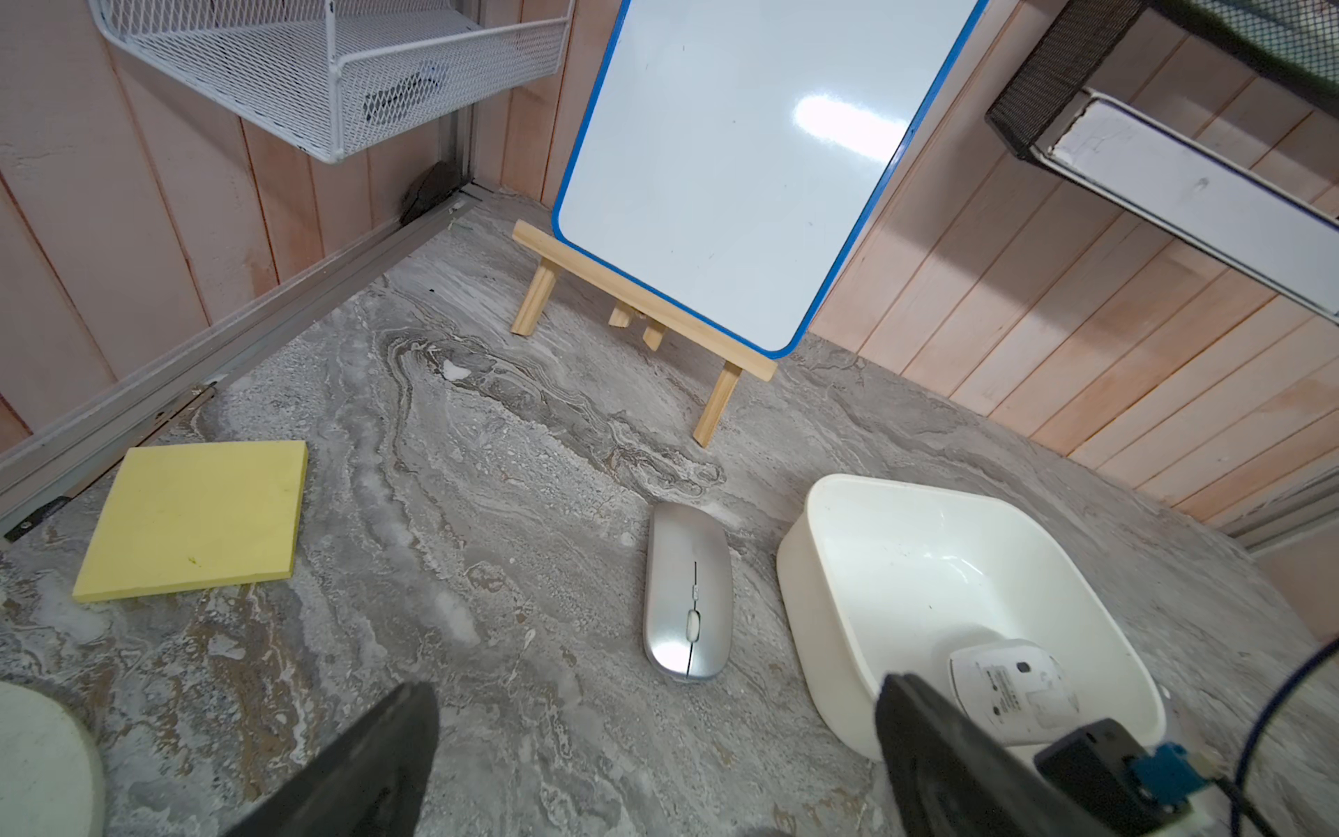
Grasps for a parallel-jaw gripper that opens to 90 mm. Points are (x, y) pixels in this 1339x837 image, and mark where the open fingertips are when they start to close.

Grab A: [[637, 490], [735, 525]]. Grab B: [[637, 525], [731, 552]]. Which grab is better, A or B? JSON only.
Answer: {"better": "B", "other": "slips"}

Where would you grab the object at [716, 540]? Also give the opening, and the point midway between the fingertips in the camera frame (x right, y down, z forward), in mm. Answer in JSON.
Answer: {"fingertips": [[626, 569], [739, 598]], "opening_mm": 77, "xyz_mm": [17, 93, 298]}

